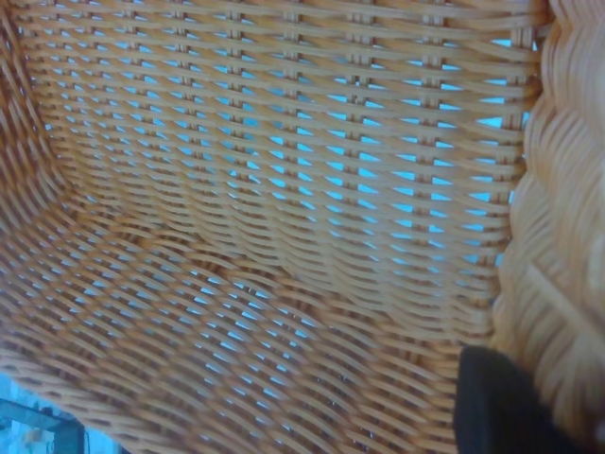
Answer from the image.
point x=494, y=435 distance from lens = 84 mm
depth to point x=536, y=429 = 86 mm
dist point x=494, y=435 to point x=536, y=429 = 7 mm
